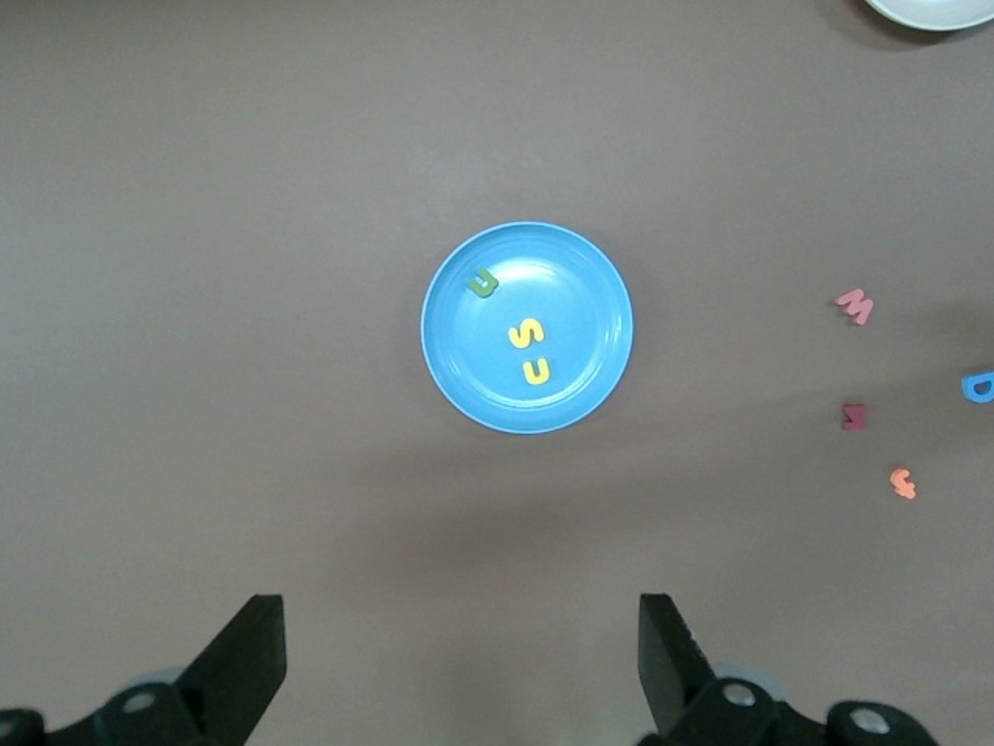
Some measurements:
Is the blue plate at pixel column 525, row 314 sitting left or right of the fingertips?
I'm going with right.
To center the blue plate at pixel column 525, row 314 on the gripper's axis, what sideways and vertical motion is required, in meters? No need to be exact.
It's 0.03 m to the right and 0.09 m up.
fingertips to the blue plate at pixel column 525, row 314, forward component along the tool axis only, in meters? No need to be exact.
0.42 m more.
